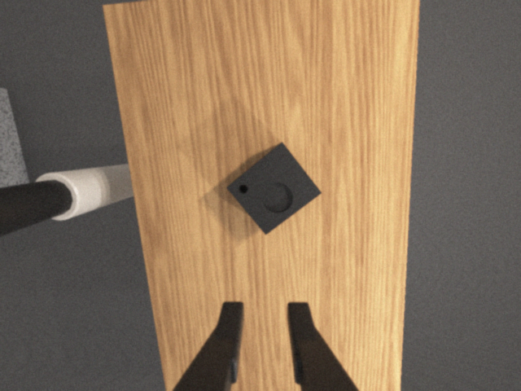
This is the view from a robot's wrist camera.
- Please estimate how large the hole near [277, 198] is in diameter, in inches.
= 2.0
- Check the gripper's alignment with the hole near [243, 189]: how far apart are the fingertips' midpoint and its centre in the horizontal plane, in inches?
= 1.7
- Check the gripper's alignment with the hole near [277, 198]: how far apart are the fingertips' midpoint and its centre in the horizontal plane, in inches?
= 0.8
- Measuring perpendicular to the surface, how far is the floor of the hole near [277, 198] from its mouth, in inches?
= 0.3
